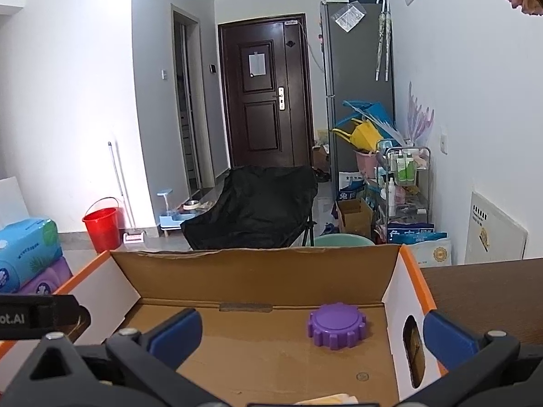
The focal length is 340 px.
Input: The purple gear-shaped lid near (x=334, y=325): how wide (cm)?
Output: 5.2 centimeters or so.
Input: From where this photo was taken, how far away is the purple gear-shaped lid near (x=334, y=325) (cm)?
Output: It's roughly 29.0 centimeters from the lens.
